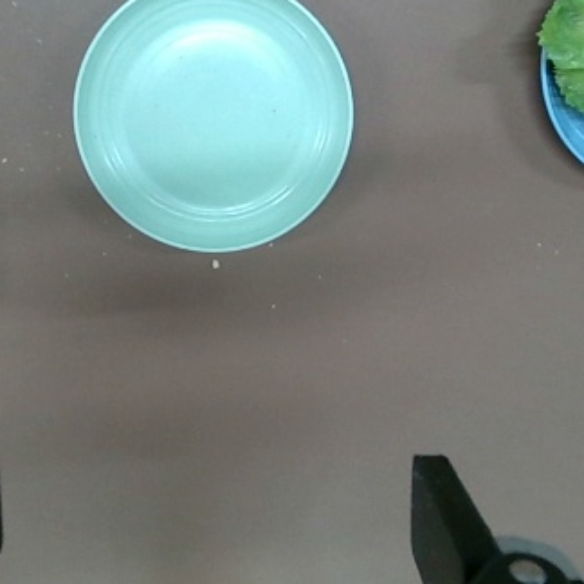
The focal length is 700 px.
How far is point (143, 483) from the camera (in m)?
0.597
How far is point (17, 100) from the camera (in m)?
0.514
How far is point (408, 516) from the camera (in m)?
0.618
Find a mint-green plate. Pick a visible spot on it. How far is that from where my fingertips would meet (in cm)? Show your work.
Where the fingertips would meet: pixel (209, 469), depth ≈ 16.4 cm
Mint-green plate: pixel (213, 91), depth ≈ 51.4 cm
Forward = object depth − fingertip depth = 51.4 − 16.4 = 35.0 cm
Right of the fingertips ≈ -1.8 cm
Down from the fingertips ≈ -14.7 cm
Straight-line distance = √(forward² + right² + down²) = √(35.0² + (-1.8)² + (-14.7)²) = 38.0 cm
